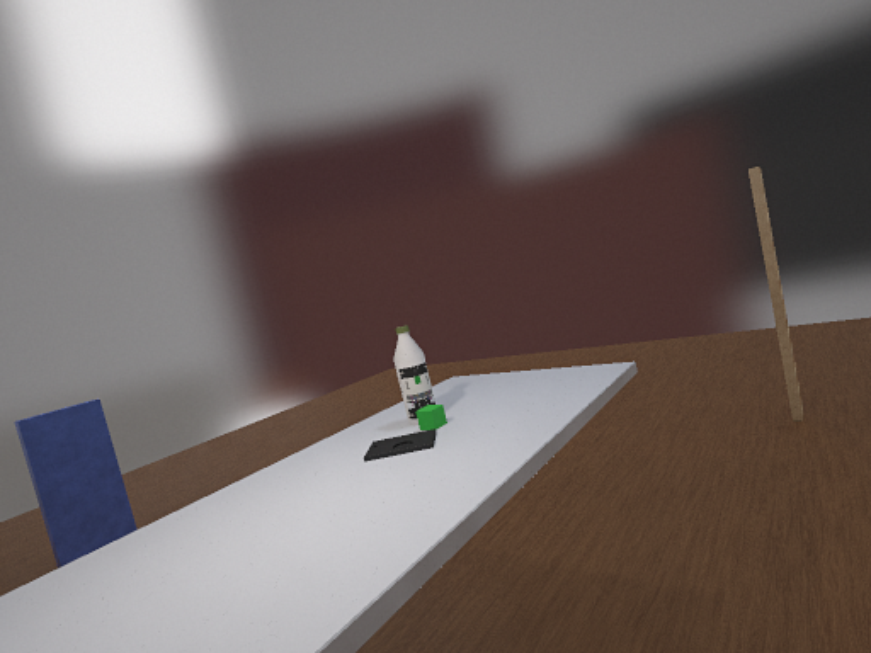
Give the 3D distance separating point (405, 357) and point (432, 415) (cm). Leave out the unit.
14.1
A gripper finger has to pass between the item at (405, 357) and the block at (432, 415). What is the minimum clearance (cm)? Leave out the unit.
1.3
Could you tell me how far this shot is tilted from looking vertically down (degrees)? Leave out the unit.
86
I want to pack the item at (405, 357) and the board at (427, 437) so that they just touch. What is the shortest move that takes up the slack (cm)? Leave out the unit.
8.2
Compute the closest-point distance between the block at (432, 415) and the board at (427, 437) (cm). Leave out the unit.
1.7
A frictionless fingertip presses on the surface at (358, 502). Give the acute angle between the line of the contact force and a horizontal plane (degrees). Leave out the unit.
90
